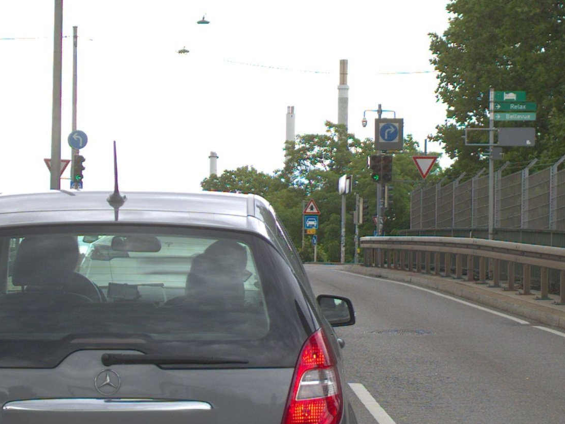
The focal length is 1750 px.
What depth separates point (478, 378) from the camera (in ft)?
51.3

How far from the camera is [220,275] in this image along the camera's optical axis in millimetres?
5857

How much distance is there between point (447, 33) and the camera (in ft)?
143

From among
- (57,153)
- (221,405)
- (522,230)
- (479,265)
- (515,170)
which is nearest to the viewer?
(221,405)

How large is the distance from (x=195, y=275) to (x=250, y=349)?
31cm

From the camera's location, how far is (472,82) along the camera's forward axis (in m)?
42.5

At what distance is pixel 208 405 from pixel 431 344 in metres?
13.7

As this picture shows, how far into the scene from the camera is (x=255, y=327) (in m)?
6.09

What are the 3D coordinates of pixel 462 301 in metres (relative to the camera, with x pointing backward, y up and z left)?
(-28.45, -1.44, -2.92)

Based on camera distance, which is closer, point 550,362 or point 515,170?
point 550,362

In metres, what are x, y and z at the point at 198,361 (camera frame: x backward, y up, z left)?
(-5.80, -0.49, 0.28)

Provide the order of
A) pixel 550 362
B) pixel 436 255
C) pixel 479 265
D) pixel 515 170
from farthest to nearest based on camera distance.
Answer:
pixel 436 255 → pixel 515 170 → pixel 479 265 → pixel 550 362

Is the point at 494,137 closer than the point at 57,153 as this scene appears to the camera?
Yes

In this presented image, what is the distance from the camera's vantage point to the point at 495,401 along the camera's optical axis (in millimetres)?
13813

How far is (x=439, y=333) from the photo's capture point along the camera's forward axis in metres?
20.9

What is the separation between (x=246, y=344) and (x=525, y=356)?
12.4m

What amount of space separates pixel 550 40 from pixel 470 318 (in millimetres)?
14166

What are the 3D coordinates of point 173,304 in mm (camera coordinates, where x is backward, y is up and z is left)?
(-5824, -304, 365)

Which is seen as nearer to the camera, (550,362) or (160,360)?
(160,360)

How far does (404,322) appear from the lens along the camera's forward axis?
2274 cm

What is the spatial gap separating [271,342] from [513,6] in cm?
3099

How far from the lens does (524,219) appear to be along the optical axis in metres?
33.9

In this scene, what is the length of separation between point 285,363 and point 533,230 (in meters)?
26.2
